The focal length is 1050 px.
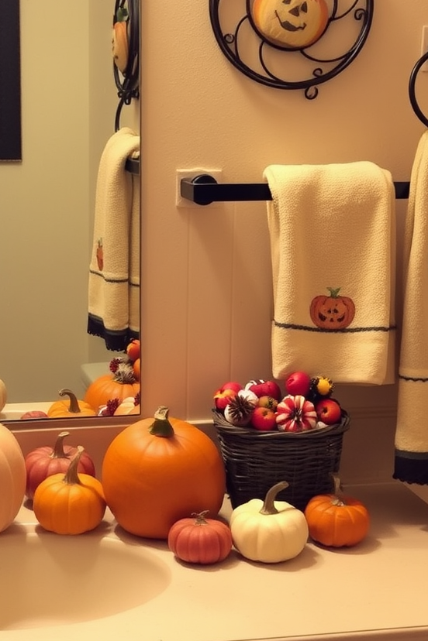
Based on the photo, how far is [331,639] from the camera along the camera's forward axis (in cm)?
126

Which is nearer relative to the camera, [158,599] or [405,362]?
[158,599]

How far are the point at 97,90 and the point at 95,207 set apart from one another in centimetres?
18

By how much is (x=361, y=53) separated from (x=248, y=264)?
1.27ft

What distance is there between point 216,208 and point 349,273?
0.24 m

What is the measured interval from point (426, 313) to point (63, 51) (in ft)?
2.21

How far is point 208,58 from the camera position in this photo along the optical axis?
5.35 feet

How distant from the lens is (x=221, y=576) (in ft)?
4.60

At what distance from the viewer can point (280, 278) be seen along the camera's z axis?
1.59m

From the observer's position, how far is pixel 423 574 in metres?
1.44

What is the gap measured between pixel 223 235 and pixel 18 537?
22.3 inches

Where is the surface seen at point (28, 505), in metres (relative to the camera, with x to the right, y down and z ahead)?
(-0.28, 0.28, 1.60)

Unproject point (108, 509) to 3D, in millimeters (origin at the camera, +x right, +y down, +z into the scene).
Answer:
(-160, 284, 1591)

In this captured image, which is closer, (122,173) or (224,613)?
(224,613)

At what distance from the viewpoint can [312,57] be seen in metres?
1.67

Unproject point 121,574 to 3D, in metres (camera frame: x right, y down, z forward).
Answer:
(-0.13, 0.35, 1.46)

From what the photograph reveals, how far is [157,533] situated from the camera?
1.49 meters

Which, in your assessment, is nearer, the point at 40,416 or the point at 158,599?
the point at 158,599

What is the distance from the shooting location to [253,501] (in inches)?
58.6

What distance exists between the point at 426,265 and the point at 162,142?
1.46 feet

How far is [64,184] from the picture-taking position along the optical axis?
1602 mm
